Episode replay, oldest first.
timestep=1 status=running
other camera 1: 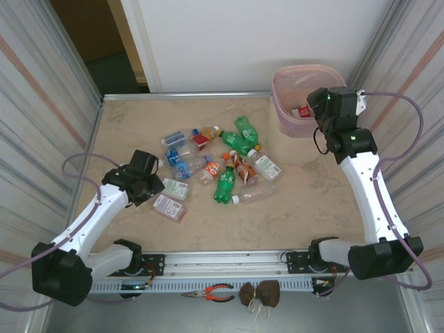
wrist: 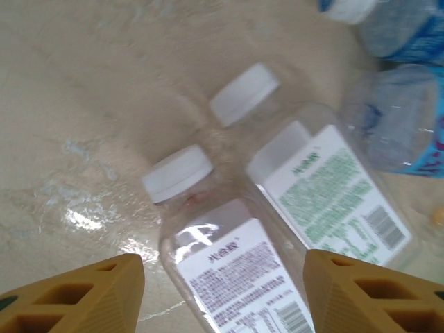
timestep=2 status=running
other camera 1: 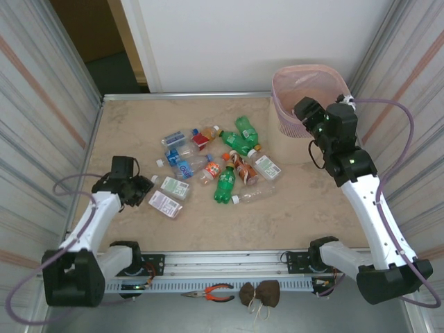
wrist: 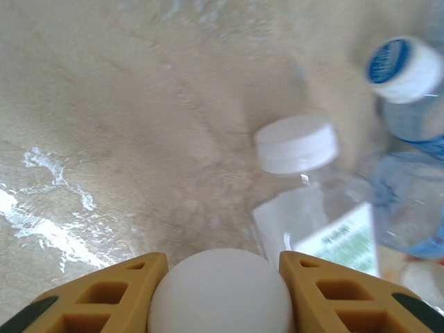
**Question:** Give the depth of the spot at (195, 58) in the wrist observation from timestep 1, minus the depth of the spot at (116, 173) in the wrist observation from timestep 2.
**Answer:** 4.0 centimeters.

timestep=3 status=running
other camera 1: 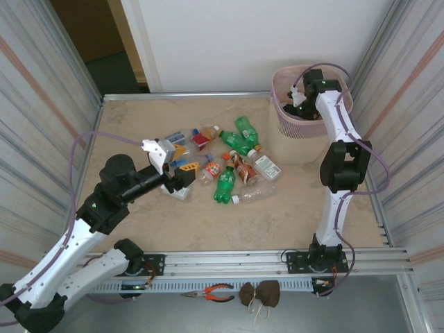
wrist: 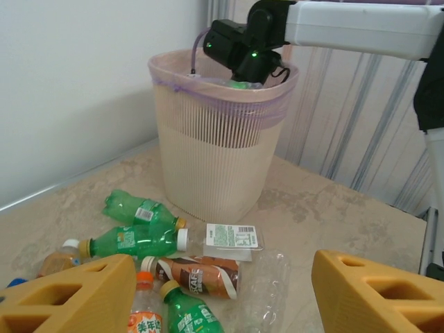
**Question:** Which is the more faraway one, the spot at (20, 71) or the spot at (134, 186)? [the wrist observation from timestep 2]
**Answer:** The spot at (134, 186).

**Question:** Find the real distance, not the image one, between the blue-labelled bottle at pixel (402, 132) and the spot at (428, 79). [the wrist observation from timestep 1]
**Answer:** 3.2 centimeters.

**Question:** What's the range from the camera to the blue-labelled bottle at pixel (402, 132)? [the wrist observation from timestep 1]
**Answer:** 15.6 centimeters.

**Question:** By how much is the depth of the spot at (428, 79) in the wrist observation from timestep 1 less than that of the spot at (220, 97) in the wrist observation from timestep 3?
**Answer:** 24.4 centimeters.

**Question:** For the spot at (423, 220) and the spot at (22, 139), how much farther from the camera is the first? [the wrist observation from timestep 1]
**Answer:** 4.8 centimeters.

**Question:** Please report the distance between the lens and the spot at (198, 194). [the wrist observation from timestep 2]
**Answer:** 15.5 centimeters.

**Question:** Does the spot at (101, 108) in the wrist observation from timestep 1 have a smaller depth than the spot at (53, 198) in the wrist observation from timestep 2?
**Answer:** No.

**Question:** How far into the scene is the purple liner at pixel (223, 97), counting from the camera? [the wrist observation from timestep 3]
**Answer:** 39.4 centimeters.

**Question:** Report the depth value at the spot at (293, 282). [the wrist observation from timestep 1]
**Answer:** 16.2 centimeters.

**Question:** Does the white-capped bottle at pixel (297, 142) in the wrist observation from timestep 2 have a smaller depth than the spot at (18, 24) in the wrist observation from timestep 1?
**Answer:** Yes.

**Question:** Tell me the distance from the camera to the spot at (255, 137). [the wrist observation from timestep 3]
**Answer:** 45.2 centimeters.

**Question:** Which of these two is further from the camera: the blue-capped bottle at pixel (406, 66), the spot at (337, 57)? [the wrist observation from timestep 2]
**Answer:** The spot at (337, 57).

